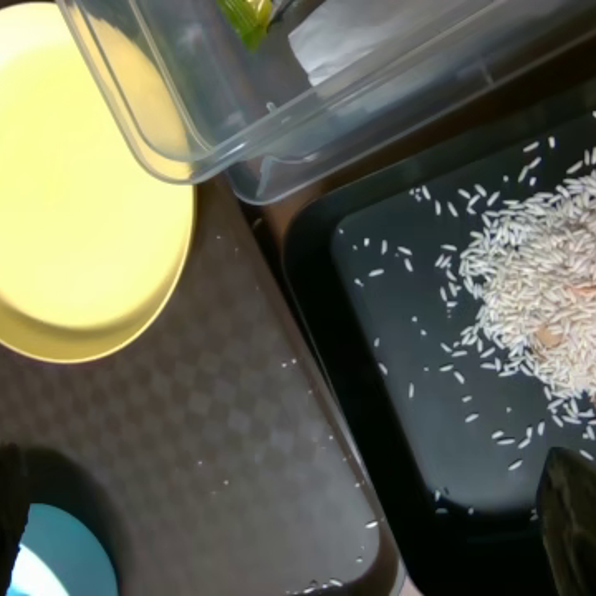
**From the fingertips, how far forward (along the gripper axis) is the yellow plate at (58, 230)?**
22.0 cm

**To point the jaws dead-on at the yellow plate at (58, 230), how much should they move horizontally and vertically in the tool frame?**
left 12.5 cm, then down 2.2 cm

